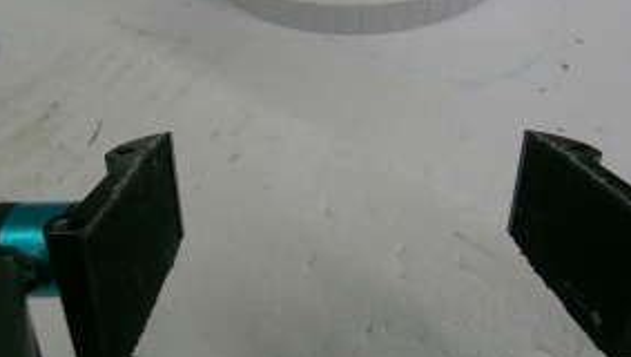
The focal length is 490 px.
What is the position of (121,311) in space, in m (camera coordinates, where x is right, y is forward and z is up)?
(-0.032, 0.079, -0.022)

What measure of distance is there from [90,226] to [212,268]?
0.273ft

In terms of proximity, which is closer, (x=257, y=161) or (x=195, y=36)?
(x=257, y=161)

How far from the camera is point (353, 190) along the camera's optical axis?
16.7cm

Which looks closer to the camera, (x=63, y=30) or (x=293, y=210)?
(x=293, y=210)

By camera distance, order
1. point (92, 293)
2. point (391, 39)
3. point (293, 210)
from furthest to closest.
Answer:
point (391, 39)
point (293, 210)
point (92, 293)

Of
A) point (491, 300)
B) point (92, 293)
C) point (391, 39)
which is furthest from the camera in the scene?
point (391, 39)

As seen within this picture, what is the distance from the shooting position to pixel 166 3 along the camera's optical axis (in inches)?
9.54

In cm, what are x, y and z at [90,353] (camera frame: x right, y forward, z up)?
(-3.5, 7.4, -2.7)

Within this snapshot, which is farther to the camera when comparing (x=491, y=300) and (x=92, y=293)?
(x=491, y=300)

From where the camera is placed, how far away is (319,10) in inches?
8.49

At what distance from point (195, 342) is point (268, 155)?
71 mm

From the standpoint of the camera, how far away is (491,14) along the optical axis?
22.2 cm

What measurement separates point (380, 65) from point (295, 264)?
0.097 meters

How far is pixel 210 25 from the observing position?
22.9 cm

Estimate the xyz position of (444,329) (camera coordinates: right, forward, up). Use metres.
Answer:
(0.037, 0.137, -0.043)

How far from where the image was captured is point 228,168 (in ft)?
0.579

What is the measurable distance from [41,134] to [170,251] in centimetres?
12.3

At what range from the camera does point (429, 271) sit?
147 millimetres

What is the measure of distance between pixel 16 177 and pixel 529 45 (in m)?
0.212

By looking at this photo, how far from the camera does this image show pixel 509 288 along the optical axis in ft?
0.468

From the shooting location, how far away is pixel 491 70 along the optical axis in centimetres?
20.0

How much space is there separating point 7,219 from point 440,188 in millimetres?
127
